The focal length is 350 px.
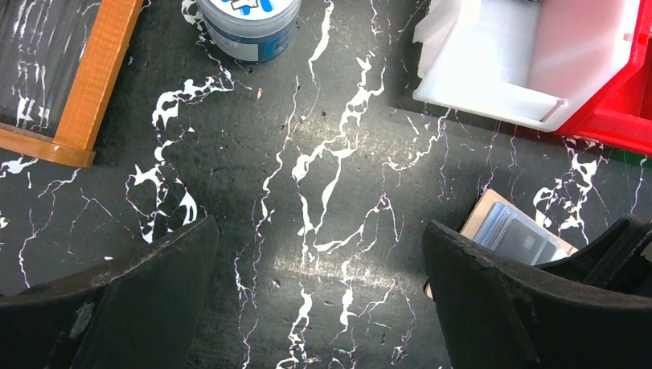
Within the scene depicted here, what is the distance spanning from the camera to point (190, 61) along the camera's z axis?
0.250 m

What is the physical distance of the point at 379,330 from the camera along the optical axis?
284 mm

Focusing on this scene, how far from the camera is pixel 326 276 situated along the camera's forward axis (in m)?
0.275

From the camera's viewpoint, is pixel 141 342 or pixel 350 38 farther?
pixel 350 38

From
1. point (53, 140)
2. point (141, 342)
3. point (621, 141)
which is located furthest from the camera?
point (621, 141)

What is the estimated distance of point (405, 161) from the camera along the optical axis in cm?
28.3

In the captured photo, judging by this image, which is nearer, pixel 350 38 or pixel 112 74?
pixel 112 74

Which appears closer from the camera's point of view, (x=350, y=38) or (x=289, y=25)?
(x=289, y=25)

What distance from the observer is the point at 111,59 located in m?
0.218

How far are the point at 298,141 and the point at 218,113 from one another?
6.3 cm

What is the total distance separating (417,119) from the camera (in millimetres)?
284

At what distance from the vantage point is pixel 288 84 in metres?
0.263

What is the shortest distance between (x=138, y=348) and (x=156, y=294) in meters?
0.014

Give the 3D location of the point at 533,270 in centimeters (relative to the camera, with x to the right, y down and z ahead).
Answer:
(5.5, 2.3, 9.2)

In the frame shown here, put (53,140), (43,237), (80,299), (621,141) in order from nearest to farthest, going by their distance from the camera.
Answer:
(80,299), (53,140), (43,237), (621,141)

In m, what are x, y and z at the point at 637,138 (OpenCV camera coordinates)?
(0.250, -0.037, 0.278)

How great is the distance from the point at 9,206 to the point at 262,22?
0.698 feet

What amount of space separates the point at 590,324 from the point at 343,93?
9.30 inches

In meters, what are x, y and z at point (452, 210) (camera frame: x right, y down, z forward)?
(0.106, 0.022, 0.292)

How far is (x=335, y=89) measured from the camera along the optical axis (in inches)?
10.64

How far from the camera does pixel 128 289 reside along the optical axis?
8.3 cm

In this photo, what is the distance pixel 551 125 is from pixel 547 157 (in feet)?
0.168

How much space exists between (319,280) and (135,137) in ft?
0.568
